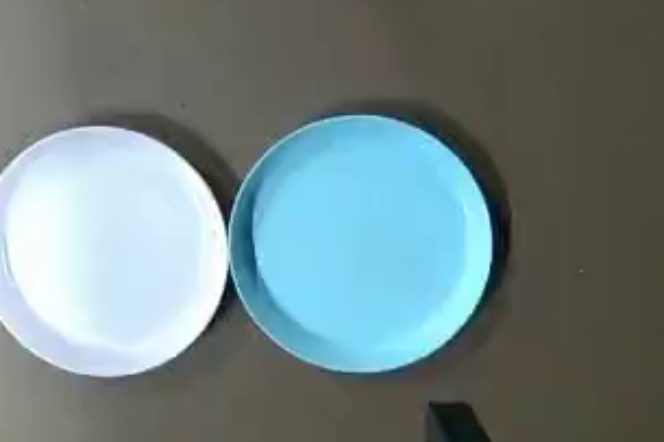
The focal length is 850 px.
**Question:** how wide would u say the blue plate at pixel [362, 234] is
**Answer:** Around 18.3 centimeters across.

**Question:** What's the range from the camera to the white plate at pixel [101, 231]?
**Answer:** 62.0 centimeters from the camera.

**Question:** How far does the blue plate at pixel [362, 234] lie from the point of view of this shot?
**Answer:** 60.0 centimeters, roughly.

